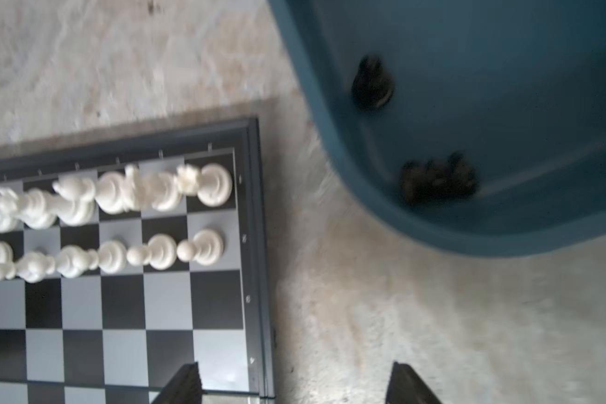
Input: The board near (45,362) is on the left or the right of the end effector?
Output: left
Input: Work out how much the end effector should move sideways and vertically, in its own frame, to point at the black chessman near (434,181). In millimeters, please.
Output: 67 millimeters right and 31 millimeters up
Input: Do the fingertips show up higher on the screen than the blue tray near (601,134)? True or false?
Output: false
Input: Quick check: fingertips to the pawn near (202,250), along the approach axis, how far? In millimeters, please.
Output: 62 millimeters
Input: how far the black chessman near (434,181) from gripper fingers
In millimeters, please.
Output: 102 millimeters
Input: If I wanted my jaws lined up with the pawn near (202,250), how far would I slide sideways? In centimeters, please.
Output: 4.1 centimeters left
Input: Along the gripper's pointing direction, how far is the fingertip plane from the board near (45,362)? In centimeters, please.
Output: 6.2 centimeters
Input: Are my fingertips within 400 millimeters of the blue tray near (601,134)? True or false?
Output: true
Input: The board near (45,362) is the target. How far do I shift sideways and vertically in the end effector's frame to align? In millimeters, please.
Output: 142 millimeters left and 70 millimeters down
